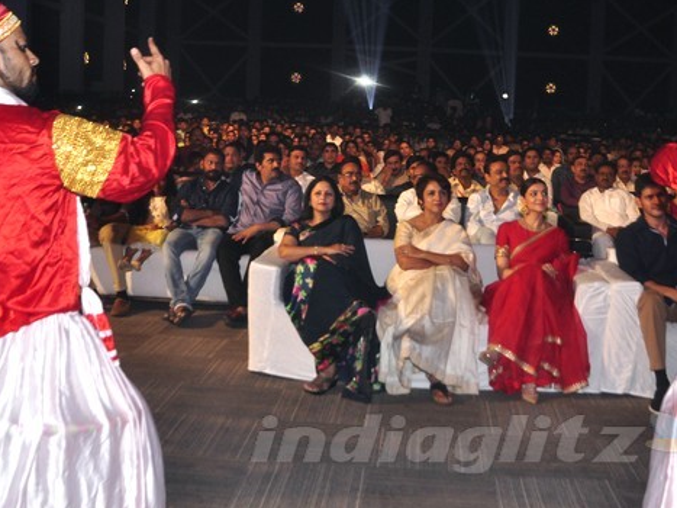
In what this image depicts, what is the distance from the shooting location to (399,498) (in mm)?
3496

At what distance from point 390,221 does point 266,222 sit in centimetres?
112

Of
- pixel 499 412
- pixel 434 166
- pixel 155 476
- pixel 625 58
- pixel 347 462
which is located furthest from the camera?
pixel 625 58

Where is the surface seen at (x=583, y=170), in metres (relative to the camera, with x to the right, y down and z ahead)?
(2.33, -0.79, 8.96)

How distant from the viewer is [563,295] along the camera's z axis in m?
4.87

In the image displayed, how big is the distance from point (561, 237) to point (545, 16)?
80.3 feet

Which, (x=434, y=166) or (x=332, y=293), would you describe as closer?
(x=332, y=293)

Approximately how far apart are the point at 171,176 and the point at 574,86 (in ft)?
75.5

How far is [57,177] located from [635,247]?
3.38 metres

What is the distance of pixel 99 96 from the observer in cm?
2132

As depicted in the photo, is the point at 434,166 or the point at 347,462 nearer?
the point at 347,462

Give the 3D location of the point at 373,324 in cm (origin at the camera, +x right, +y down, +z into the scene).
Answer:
(18, 36, 485)

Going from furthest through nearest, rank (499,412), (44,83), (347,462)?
(44,83) → (499,412) → (347,462)

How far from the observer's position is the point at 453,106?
2631 centimetres

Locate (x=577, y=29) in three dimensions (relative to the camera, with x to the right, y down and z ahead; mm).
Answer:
(7114, -6661, 27988)

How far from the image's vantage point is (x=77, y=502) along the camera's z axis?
211 centimetres

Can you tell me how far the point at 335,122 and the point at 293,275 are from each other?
18.3 m

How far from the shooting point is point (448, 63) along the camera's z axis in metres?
28.6

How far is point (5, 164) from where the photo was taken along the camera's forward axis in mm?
2109

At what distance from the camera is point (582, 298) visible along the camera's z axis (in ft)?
16.1

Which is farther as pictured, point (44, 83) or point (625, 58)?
point (625, 58)

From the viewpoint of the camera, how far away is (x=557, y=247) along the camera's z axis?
4933 mm

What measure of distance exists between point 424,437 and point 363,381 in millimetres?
632
